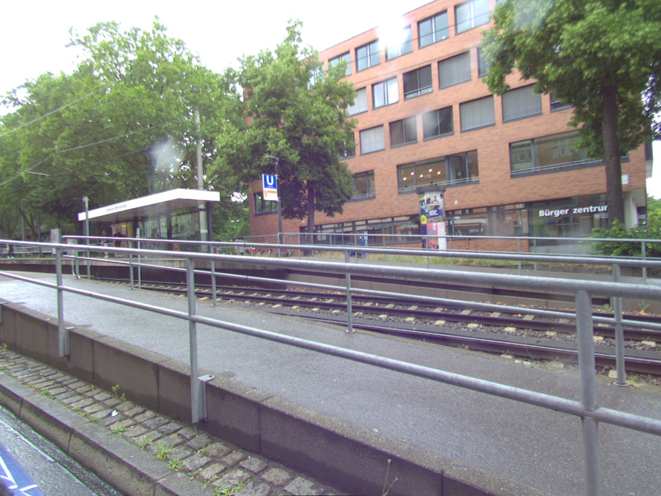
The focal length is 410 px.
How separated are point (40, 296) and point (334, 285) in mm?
8250

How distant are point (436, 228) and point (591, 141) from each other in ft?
27.6

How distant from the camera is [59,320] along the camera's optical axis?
192 inches

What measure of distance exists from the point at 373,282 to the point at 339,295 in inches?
51.2

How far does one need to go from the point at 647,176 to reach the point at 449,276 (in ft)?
59.4

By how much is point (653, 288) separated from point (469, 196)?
19.9 m

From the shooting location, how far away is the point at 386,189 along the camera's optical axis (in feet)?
103

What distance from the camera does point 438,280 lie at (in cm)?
1121

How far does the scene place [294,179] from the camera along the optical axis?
2561 centimetres

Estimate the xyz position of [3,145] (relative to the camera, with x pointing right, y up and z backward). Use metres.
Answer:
(-27.19, 8.29, -33.72)

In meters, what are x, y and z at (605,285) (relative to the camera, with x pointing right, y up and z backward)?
(5.89, -0.79, -8.95)

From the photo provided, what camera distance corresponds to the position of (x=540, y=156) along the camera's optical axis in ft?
99.0

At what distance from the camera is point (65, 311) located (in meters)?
5.33

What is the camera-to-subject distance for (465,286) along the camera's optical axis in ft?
35.6

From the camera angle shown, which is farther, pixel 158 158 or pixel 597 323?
pixel 158 158

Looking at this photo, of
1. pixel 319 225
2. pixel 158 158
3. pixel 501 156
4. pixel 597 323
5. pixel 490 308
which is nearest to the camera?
pixel 597 323

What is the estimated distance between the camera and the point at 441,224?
73.5ft

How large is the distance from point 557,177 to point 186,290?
2168cm

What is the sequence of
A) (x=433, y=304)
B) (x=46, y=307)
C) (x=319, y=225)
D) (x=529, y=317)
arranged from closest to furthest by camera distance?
(x=46, y=307) → (x=529, y=317) → (x=433, y=304) → (x=319, y=225)

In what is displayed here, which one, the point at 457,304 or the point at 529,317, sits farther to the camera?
the point at 457,304

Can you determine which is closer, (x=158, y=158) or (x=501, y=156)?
(x=501, y=156)

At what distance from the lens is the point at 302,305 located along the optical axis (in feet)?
35.3

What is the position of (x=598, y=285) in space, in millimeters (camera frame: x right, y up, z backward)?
(5786, -789, -9032)
